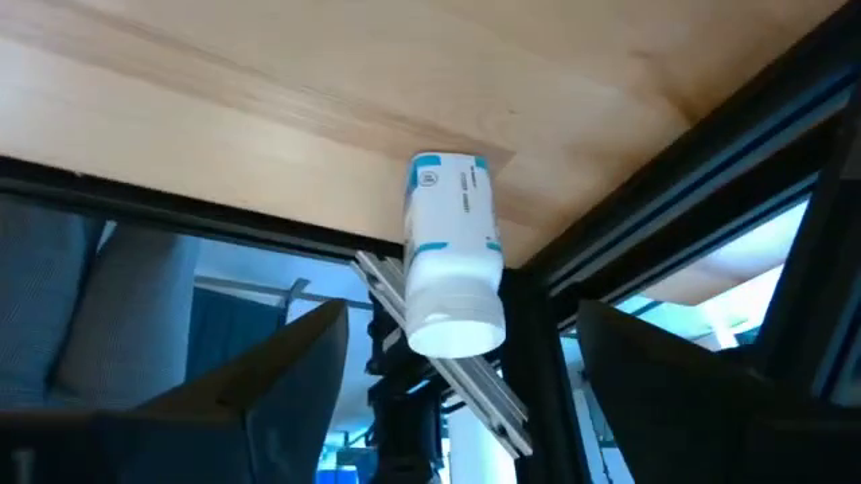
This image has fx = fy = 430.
[request] If you measured the white bottle located at (x=452, y=257) with a tape, what would you get along its longest side in inches? Round it. Number only.
[reply] 4
[request] For a 3.1 inches opening, is the white bottle located at (x=452, y=257) narrow enough?
[reply] Yes.
[request] Work out how far the white bottle located at (x=452, y=257) is from the camera's viewpoint. In inches, please. Round it. Number only.
[reply] 7
